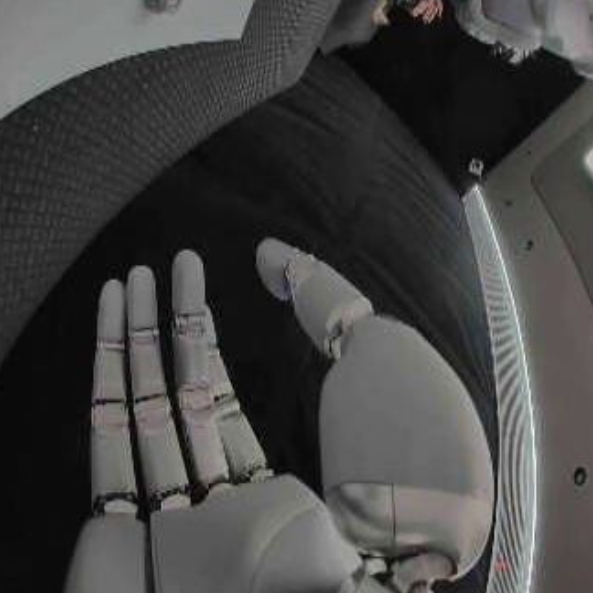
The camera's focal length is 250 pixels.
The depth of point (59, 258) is 0.161 m.
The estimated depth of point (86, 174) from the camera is 0.153 m.
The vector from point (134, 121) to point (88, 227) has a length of 0.093 m.
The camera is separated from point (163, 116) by 0.217 m.
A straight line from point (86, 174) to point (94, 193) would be 0.023 m long.
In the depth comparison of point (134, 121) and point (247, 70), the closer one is point (134, 121).
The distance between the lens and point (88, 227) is 0.187 m.
